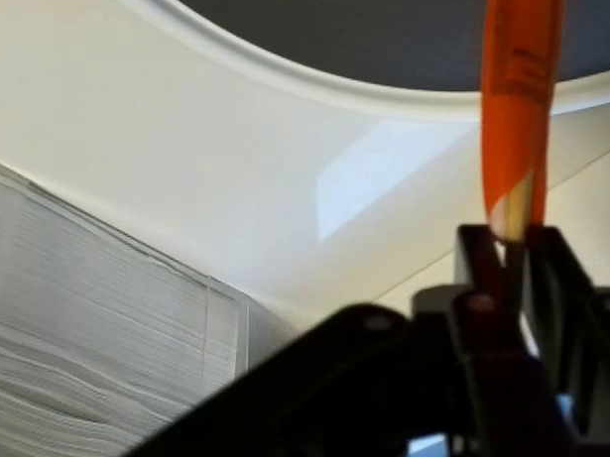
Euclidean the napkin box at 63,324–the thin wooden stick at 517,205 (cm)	40
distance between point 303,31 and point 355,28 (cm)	3
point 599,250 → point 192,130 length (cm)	28
